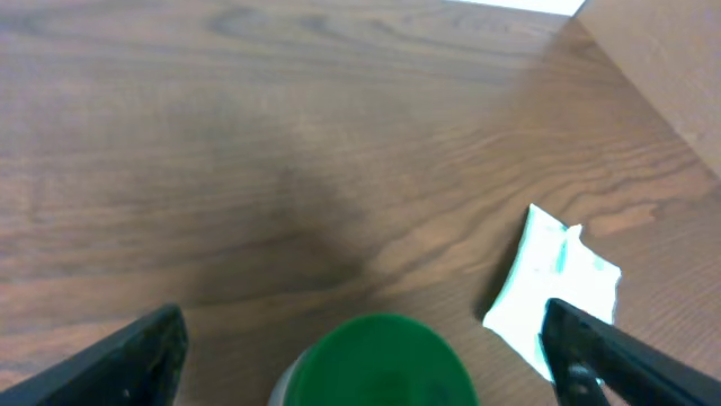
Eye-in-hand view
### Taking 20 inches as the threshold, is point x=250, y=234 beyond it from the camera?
no

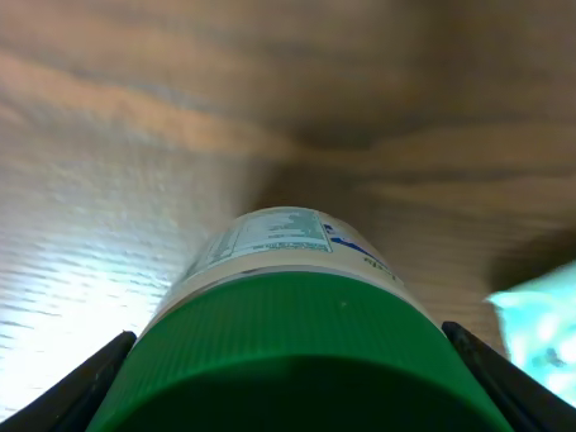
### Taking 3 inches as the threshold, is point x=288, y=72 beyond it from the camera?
yes

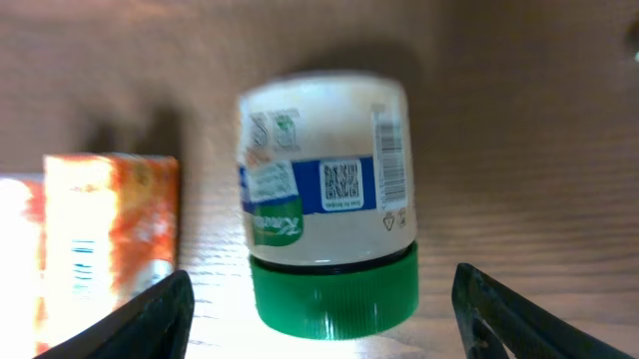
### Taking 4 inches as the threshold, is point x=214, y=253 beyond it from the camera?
yes

